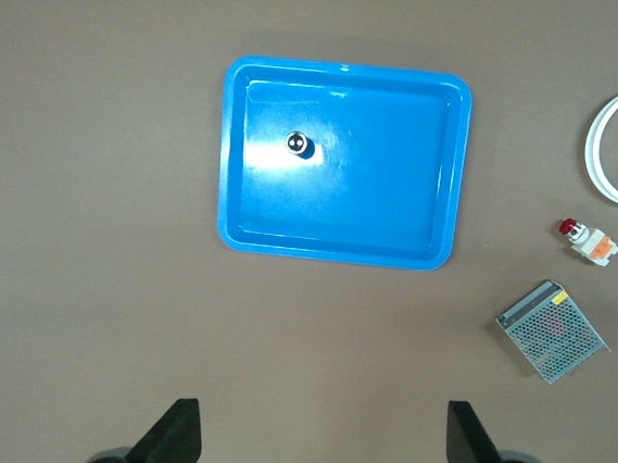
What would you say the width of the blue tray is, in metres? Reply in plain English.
It's about 0.336m across.

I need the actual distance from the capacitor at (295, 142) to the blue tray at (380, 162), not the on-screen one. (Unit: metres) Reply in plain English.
Estimated: 0.126m.

